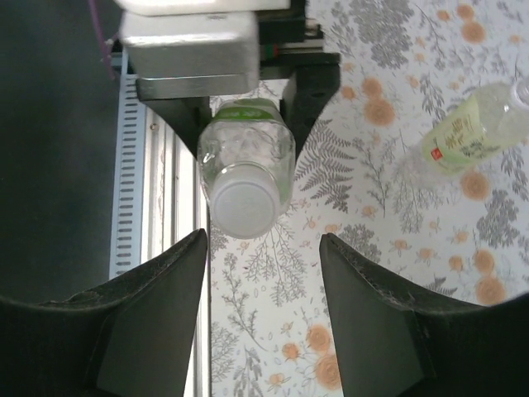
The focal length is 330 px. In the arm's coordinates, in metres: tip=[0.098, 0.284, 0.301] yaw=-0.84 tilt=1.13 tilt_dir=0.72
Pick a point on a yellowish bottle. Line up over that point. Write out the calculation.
Yellowish bottle: pixel (471, 133)
Going straight down, the gripper lands at: (262, 239)
Offset right in the picture ≈ 0.202 m
Offset up in the picture ≈ 0.121 m
Picture right, in the arm's axes = (cos(yaw), sin(yaw)) = (cos(-0.84), sin(-0.84)) = (0.667, -0.745)
Picture up, in the arm's axes = (-sin(yaw), cos(yaw)) = (0.745, 0.667)
Move = offset right × picture right + offset up × picture up = 0.202 × (0.667, -0.745) + 0.121 × (0.745, 0.667) = (0.225, -0.070) m
Target = tip + move = (0.098, 0.284) + (0.225, -0.070) = (0.323, 0.214) m
Length of the move = √(0.225² + (-0.070)²) = 0.236 m
Already lined up (within 0.02 m)? 0.236 ≥ 0.02, so no
